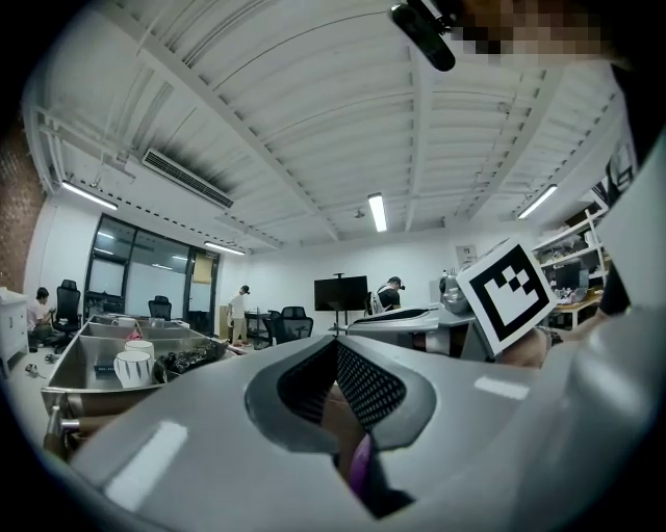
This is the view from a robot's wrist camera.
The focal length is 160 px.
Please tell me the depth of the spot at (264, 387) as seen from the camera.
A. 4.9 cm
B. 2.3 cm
A. 4.9 cm
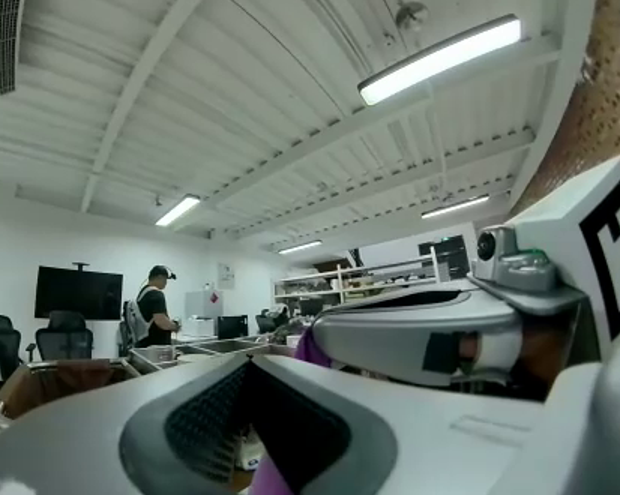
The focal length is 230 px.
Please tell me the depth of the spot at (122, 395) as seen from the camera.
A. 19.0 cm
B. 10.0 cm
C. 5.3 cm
C. 5.3 cm
